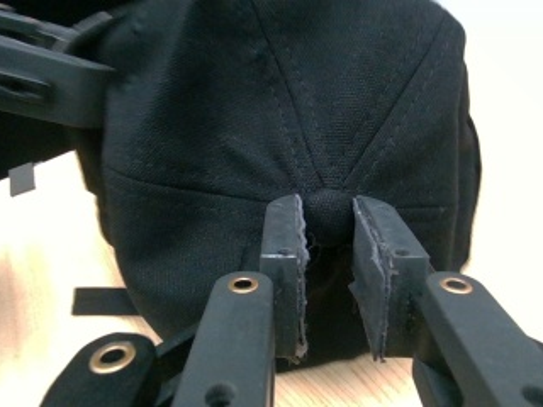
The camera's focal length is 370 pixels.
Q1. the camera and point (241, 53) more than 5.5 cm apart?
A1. Yes

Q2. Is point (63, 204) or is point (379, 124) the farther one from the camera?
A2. Point (63, 204)

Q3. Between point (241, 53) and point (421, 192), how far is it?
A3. 6.9 cm

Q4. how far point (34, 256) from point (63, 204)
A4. 5.8 cm

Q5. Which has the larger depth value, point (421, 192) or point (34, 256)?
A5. Point (34, 256)

